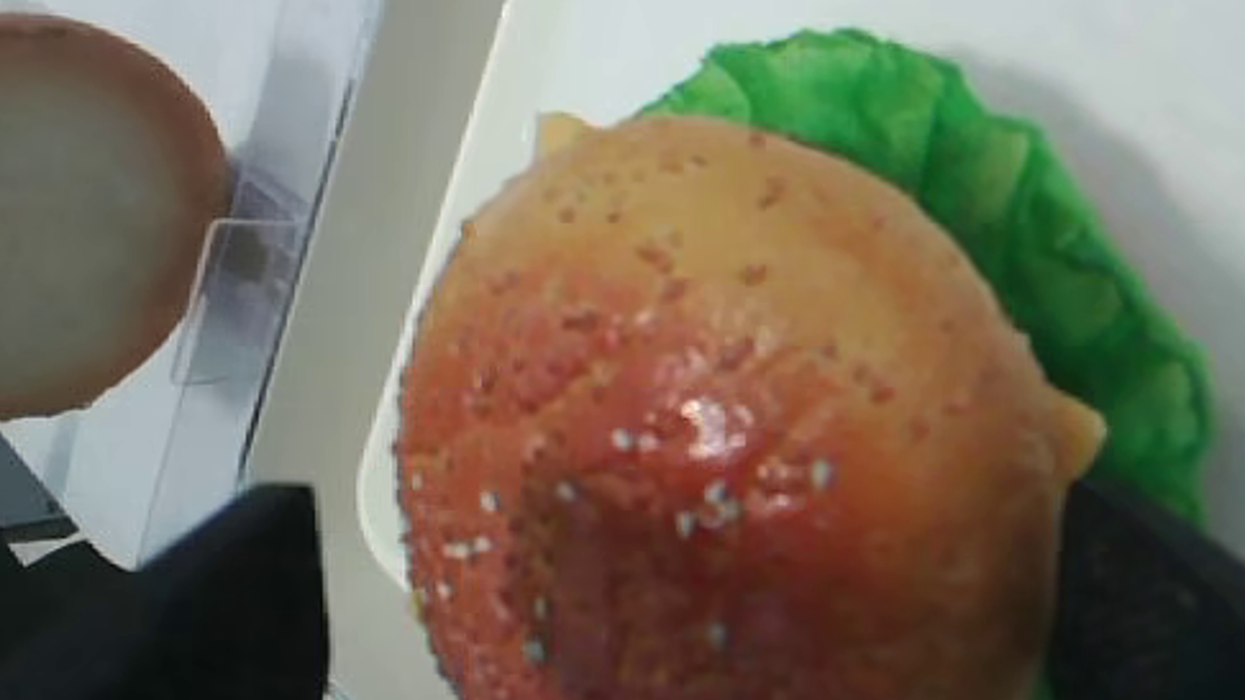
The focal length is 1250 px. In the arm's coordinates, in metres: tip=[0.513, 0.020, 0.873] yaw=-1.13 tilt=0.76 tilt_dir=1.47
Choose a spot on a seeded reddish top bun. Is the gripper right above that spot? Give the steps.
Seeded reddish top bun: pixel (739, 450)
Where the gripper would land: (702, 558)
Gap right in the image ≈ 0.004 m
Gap up in the image ≈ 0.011 m
Image right, in the arm's axes = (cos(yaw), sin(yaw)) = (cos(-1.13), sin(-1.13)) = (0.427, -0.904)
Image up, in the arm's axes = (-sin(yaw), cos(yaw)) = (0.904, 0.427)
Move = gap right × image right + gap up × image up = 0.004 × (0.427, -0.904) + 0.011 × (0.904, 0.427) = (0.012, 0.001) m
New position = tip + move = (0.513, 0.020) + (0.012, 0.001) = (0.525, 0.021) m
Distance to move = √(0.012² + 0.001²) = 0.012 m
Lined up (within 0.02 m)? 0.012 < 0.02, so yes
